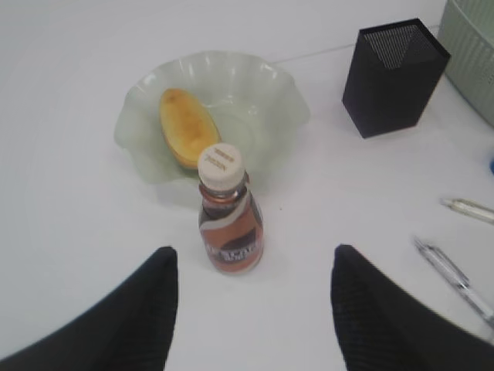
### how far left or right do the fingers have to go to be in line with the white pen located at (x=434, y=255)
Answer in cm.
Right by 18.1 cm

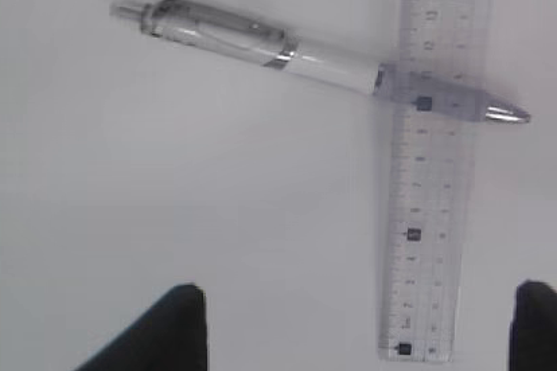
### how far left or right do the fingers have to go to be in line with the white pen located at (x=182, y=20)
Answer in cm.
Left by 6.0 cm

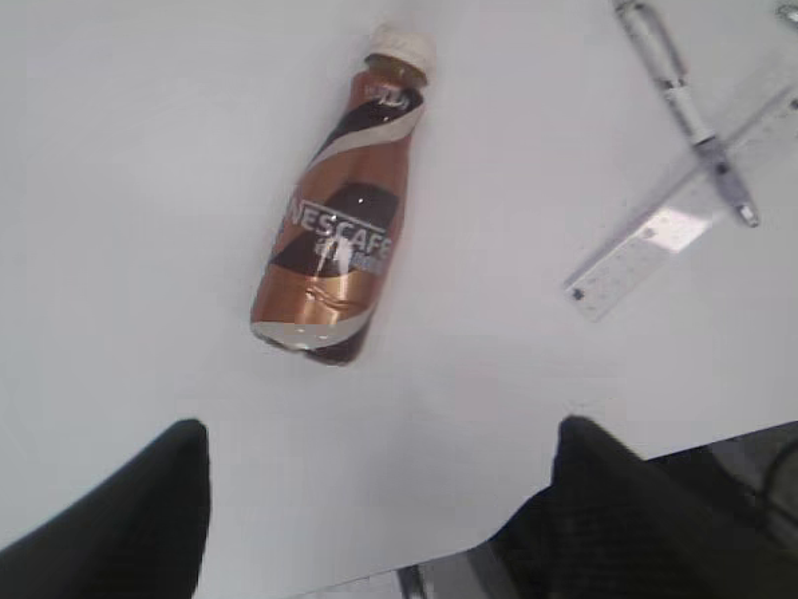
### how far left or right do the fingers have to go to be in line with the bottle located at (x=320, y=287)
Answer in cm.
Left by 2.6 cm

